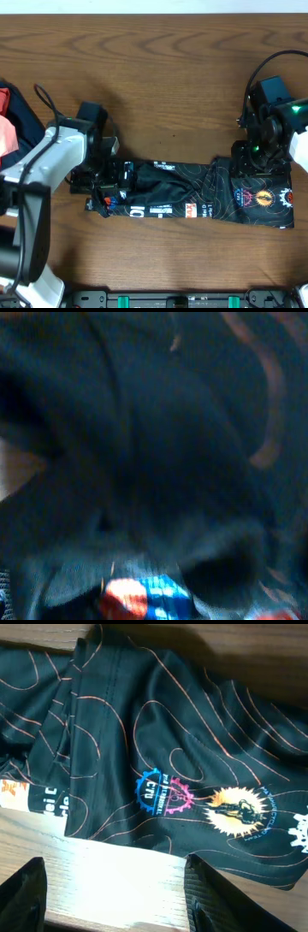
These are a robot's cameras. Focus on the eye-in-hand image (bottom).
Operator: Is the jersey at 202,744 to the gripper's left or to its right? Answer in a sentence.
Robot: I'm going with right.
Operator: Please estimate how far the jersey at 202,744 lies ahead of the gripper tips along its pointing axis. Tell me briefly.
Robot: The jersey at 202,744: 2.9 inches.
